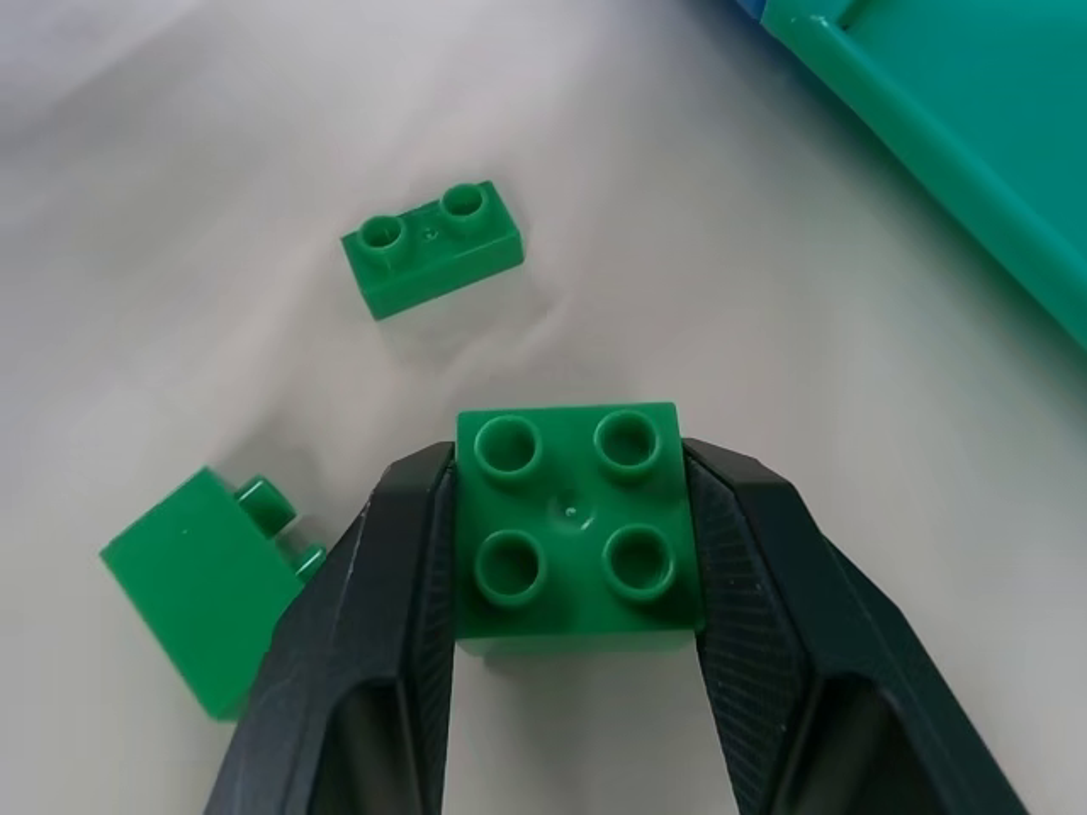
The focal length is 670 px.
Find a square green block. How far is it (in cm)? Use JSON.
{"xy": [574, 528], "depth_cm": 8.5}
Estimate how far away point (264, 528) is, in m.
0.108
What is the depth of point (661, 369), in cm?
13.0
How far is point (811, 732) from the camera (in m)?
0.060
